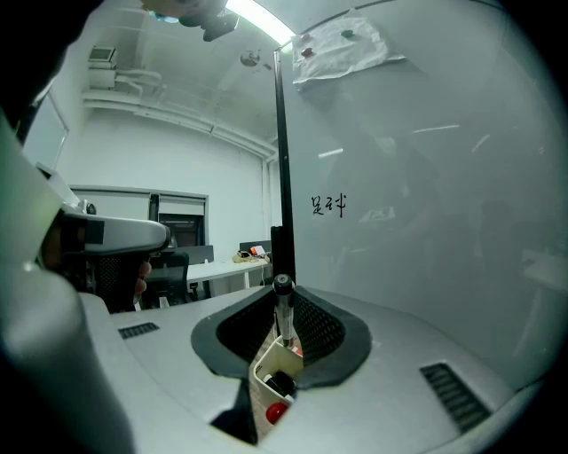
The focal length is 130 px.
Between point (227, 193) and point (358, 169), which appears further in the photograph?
point (227, 193)

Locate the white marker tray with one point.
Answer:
(265, 365)

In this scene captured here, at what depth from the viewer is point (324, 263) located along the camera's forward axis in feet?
0.568

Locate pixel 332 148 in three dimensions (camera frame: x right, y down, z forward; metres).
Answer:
(0.067, -0.103, 0.164)

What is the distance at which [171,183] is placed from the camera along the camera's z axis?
161.4cm

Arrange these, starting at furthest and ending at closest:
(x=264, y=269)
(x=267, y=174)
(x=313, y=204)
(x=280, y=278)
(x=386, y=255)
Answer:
(x=267, y=174)
(x=264, y=269)
(x=313, y=204)
(x=386, y=255)
(x=280, y=278)

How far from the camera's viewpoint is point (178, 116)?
137.5 cm

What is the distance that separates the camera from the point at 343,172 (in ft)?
0.510

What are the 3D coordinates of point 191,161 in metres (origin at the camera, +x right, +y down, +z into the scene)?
(-1.484, -0.997, 1.802)

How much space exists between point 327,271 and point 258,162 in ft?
9.763

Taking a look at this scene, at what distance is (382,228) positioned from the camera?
129 mm

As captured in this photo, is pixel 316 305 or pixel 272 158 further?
pixel 272 158

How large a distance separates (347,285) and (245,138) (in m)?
2.765

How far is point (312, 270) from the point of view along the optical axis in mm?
184

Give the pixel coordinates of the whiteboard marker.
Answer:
(282, 313)

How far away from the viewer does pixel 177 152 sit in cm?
163.4

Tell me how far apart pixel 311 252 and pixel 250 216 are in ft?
7.992

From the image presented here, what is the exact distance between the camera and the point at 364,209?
14.2 cm

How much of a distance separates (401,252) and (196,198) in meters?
2.439
